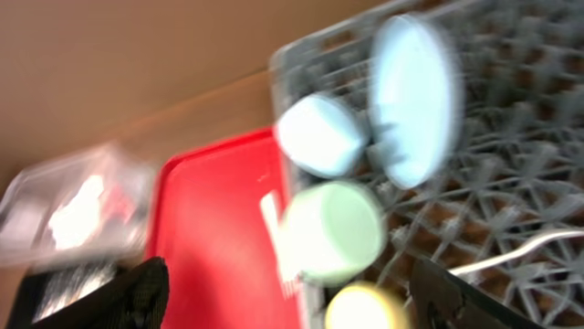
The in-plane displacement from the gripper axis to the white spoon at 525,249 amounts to 255 mm to the right and 145 mm down.
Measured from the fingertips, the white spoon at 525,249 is 345 mm away.
